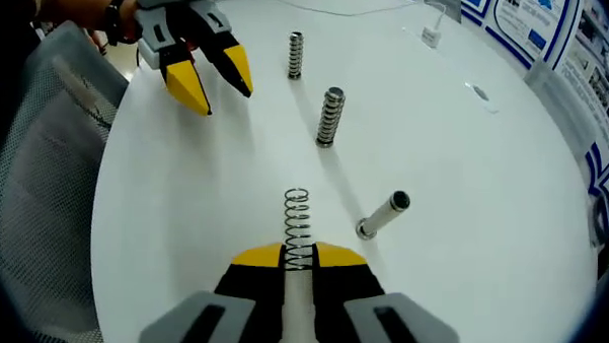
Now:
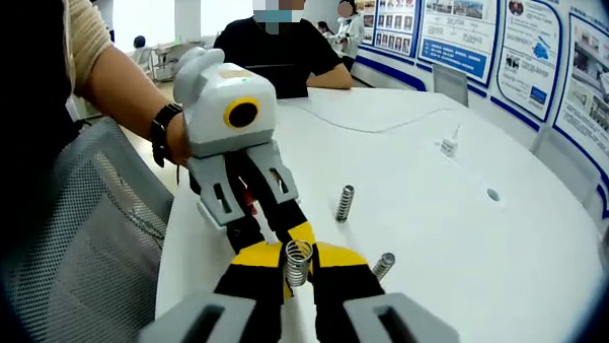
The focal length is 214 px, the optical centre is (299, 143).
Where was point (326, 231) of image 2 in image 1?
[276, 89]
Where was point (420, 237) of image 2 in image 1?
[389, 105]
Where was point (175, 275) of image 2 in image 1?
[118, 150]
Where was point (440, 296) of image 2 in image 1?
[416, 176]
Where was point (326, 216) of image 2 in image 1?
[278, 76]
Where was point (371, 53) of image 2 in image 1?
out of view
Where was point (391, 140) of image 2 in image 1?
[365, 24]
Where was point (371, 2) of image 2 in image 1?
out of view
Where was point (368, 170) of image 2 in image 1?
[333, 42]
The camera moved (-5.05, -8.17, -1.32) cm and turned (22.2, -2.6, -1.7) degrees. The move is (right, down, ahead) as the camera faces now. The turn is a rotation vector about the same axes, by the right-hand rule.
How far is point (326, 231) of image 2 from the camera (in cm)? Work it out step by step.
In image 1: (276, 89)
Lens distortion: too large to triangulate
Depth: about 25.9 cm
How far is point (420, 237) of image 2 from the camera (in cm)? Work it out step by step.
In image 1: (389, 105)
Lens distortion: too large to triangulate
Depth: about 24.3 cm
